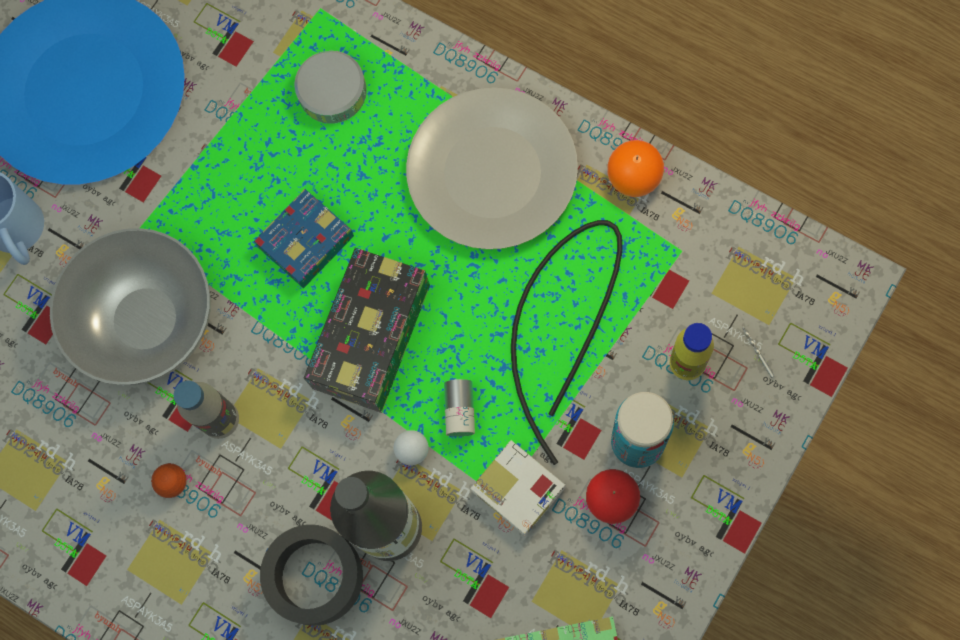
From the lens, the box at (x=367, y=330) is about 159 centimetres away.
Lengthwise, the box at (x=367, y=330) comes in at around 17 centimetres.
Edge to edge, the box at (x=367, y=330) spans 10 centimetres.
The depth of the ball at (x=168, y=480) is 158 centimetres.
